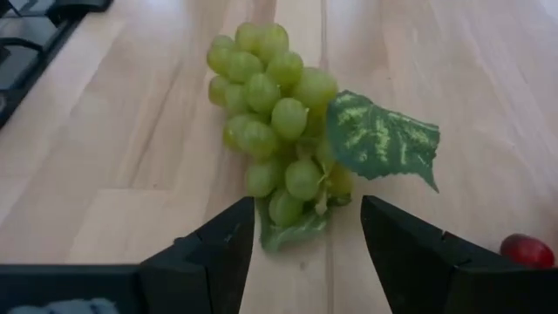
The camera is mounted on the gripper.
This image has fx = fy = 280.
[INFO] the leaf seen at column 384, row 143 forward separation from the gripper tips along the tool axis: 1 cm
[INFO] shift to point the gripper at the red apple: Right by 10 cm / down by 2 cm
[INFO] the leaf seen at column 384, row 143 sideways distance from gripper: Right by 3 cm
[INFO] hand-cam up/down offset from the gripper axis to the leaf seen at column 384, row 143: Up by 2 cm
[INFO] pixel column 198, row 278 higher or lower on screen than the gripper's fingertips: Lower
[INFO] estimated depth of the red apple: 12 cm
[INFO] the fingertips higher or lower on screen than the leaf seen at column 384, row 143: Lower
